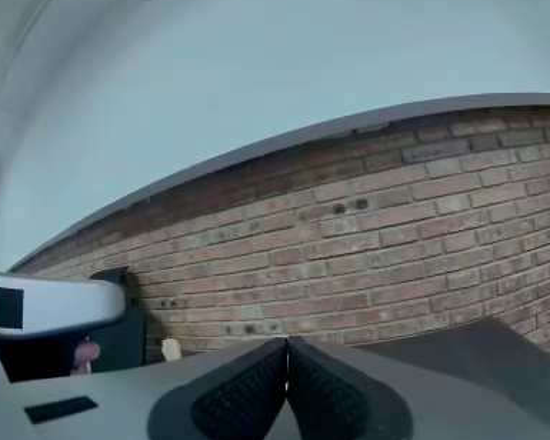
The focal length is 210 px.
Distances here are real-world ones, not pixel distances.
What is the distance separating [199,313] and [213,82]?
82.3 centimetres

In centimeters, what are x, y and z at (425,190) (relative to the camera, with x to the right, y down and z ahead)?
(43.9, -9.0, 55.2)

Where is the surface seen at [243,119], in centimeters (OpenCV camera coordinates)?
(-9.2, -29.2, 59.6)

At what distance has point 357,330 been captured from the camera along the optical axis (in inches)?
23.00

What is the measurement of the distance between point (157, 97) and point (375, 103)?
75.9 centimetres

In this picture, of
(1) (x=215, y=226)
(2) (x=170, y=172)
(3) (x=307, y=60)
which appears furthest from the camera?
(1) (x=215, y=226)

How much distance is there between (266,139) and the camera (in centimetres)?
57.4

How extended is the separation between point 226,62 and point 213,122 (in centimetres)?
22.9

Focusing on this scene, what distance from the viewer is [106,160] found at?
0.799 metres

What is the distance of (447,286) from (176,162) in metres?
0.924

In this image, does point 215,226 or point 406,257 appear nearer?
point 406,257

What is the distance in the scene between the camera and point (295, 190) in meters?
0.672

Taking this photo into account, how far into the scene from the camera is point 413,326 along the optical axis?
0.532 meters

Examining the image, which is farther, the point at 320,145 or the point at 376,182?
the point at 320,145

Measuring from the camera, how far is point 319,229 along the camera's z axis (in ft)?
2.107

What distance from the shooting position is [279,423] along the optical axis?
341 millimetres

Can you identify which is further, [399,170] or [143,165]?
[143,165]

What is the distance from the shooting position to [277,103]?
566 millimetres

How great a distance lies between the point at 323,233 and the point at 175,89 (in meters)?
0.733

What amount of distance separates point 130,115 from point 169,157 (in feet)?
1.150

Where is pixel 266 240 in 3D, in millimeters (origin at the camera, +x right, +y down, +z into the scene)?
(-28, 67, 694)

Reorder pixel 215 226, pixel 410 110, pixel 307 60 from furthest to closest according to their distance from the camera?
pixel 215 226 → pixel 307 60 → pixel 410 110

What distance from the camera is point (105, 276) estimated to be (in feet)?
2.646
